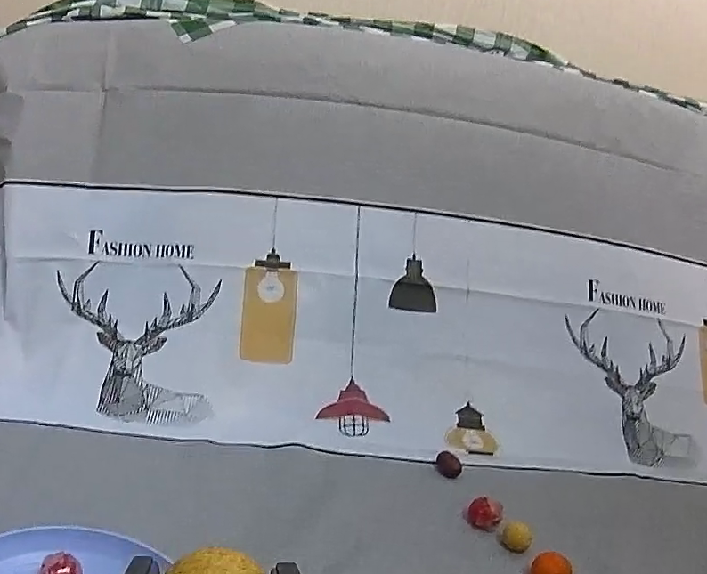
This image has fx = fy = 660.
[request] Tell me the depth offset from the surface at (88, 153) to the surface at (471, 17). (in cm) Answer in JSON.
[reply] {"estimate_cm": 21.5}
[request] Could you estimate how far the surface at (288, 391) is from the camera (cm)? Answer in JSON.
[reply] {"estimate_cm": 74.0}
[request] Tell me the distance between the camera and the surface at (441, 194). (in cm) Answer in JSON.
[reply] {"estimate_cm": 83.3}
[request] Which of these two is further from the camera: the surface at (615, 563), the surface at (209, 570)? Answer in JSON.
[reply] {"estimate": "surface at (615, 563)"}
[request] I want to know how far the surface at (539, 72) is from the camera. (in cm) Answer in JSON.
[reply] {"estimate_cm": 88.4}
